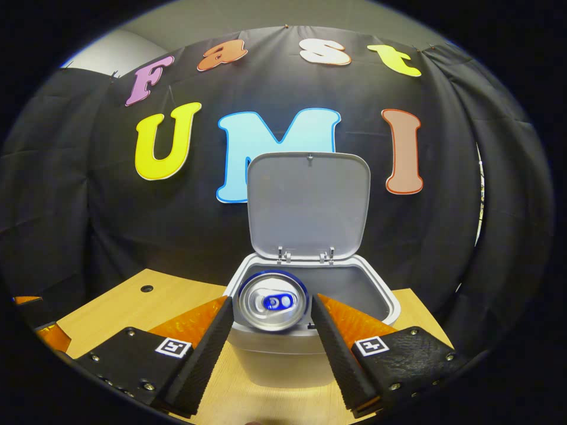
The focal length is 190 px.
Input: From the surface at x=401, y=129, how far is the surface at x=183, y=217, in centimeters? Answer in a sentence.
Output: A string stretched from the surface at x=401, y=129 to the surface at x=183, y=217 would measure 74.3 cm.
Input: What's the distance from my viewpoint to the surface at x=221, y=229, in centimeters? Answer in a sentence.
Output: The distance from the camera to the surface at x=221, y=229 is 53.1 cm.
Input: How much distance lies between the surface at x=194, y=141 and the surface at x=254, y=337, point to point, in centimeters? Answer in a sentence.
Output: The actual distance between the surface at x=194, y=141 and the surface at x=254, y=337 is close to 57.0 cm.
